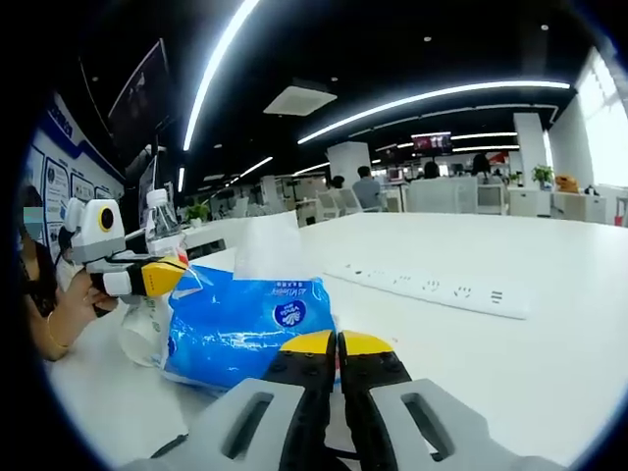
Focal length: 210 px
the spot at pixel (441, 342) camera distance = 6 inches
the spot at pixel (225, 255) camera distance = 23 inches
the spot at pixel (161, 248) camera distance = 8 inches
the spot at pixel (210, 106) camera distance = 99 inches
